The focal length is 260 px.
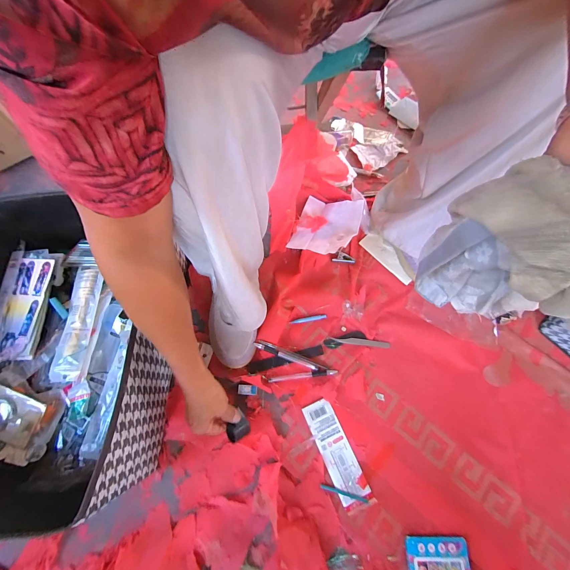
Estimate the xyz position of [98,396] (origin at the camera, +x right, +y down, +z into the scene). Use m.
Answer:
(-0.286, 0.170, 0.404)

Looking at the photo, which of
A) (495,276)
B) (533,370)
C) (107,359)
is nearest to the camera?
(495,276)

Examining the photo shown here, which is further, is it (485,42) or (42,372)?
(42,372)

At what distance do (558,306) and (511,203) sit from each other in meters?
0.072

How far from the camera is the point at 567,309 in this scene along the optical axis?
6.32 inches

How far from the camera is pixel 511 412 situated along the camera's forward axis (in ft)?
1.549

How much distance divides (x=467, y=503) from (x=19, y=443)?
70.2cm

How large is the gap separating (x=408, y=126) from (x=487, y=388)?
68.7 centimetres

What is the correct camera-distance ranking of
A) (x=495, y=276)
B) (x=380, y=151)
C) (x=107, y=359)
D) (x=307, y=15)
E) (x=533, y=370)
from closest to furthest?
1. (x=307, y=15)
2. (x=495, y=276)
3. (x=107, y=359)
4. (x=533, y=370)
5. (x=380, y=151)

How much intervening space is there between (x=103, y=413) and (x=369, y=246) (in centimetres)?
57.8

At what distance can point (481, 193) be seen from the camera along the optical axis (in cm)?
20.1

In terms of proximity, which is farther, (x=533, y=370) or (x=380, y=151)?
(x=380, y=151)

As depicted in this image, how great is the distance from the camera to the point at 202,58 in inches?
5.71

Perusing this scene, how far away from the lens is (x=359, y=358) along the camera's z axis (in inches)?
20.18

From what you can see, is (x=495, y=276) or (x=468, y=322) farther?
(x=468, y=322)

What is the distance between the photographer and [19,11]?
0.322 feet

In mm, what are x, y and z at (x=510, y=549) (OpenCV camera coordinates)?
(348, 408, 407)

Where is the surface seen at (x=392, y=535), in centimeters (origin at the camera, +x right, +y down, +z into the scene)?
(16.9, 39.4, 41.5)

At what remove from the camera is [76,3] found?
0.095 metres

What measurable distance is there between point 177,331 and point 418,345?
450 millimetres

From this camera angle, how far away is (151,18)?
0.350ft

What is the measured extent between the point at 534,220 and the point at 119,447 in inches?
17.60

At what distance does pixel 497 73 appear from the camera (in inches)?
10.48
